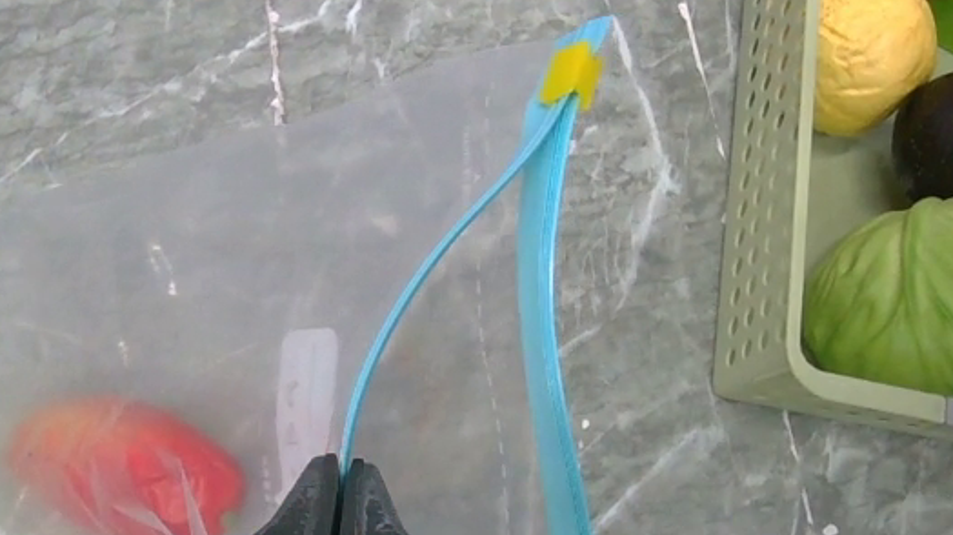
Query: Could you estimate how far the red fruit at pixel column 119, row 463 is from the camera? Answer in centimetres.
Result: 35.2 cm
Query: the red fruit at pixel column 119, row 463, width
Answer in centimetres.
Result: 6.0 cm
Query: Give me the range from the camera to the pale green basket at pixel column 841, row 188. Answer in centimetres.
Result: 40.2 cm
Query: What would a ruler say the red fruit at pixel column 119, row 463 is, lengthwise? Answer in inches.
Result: 4.2 in
